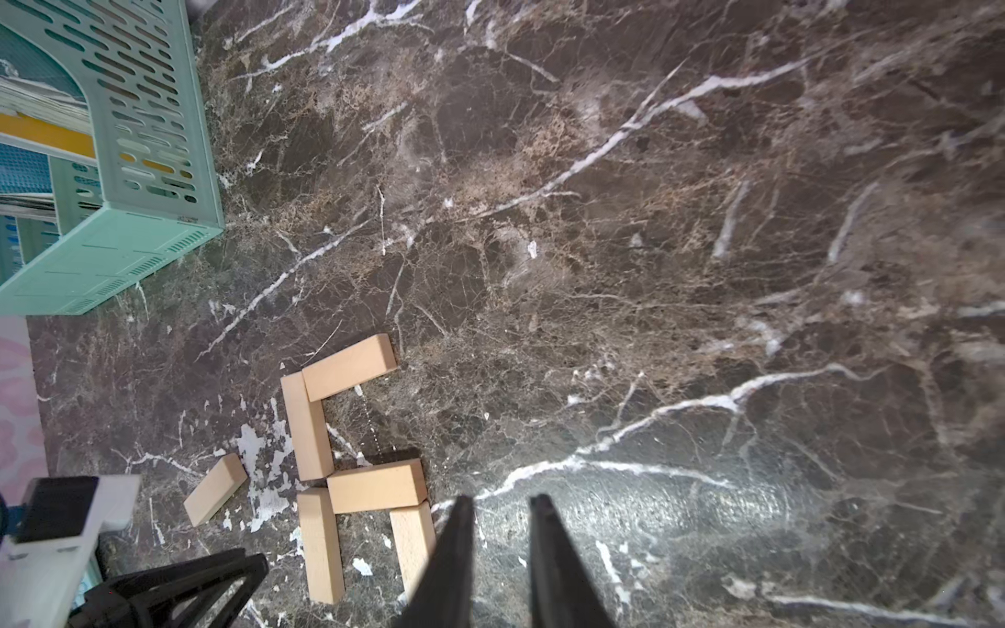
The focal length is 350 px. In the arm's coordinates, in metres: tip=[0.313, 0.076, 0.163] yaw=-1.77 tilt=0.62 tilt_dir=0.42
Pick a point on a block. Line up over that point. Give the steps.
Block: pixel (361, 362)
Going straight down, the gripper lands at: (587, 403)
Gap right in the image ~ -0.179 m
Gap up in the image ~ 0.018 m
Image right, in the arm's axes = (cos(yaw), sin(yaw)) = (cos(-1.77), sin(-1.77)) = (-0.198, -0.980)
Image up, in the arm's axes = (-sin(yaw), cos(yaw)) = (0.980, -0.198)
Move = gap right * image right + gap up * image up = -0.179 * (-0.198, -0.980) + 0.018 * (0.980, -0.198) = (0.053, 0.172) m
Target = tip + move = (0.313, 0.076) + (0.053, 0.172) = (0.366, 0.248) m
Distance to move = sqrt(0.053**2 + 0.172**2) = 0.180 m
Lined up before the move (within 0.02 m)? 0.180 >= 0.02, so no
